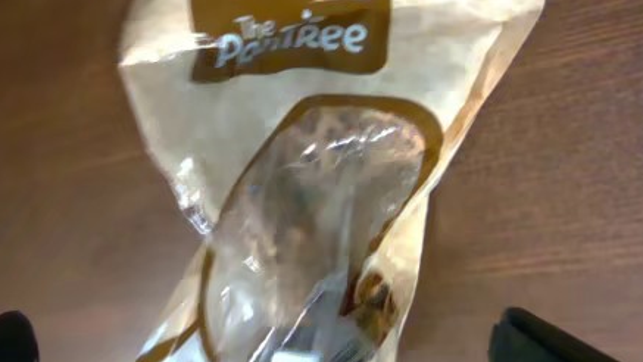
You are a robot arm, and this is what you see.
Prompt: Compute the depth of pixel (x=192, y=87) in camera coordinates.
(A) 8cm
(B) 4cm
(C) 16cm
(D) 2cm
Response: (C) 16cm

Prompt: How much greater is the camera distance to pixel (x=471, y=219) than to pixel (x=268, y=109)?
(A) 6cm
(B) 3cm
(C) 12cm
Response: (B) 3cm

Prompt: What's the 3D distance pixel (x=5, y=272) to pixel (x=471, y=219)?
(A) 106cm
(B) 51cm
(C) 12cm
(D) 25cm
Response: (D) 25cm

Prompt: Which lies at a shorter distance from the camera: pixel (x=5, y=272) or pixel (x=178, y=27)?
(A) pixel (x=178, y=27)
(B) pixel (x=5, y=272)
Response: (A) pixel (x=178, y=27)

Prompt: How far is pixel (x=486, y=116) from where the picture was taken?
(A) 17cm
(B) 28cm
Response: (A) 17cm

